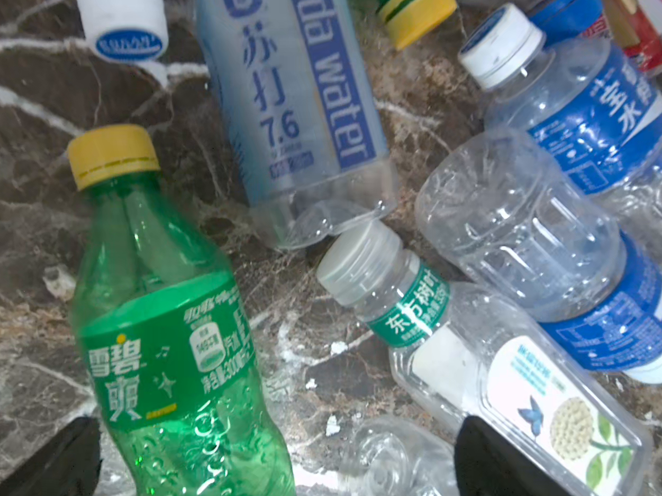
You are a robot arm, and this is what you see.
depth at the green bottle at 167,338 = 4 in
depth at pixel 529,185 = 6 in
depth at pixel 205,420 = 5 in
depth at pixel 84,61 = 6 in
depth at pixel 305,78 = 5 in
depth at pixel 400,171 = 8 in
